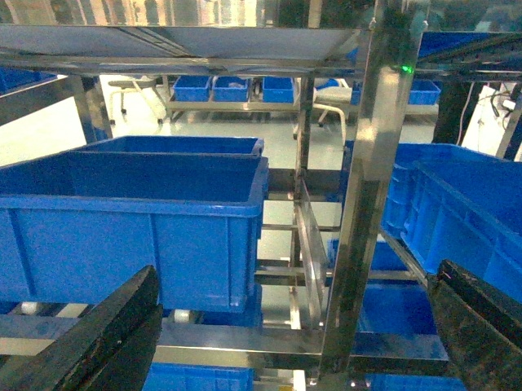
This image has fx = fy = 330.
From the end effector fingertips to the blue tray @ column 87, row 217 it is 42.1cm.
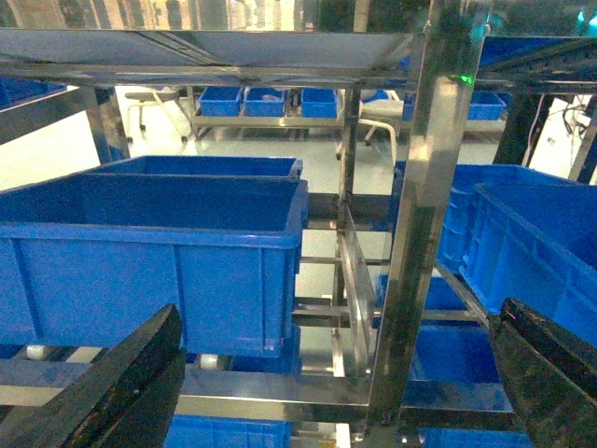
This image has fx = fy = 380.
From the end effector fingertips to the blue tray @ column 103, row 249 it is 41.9cm.
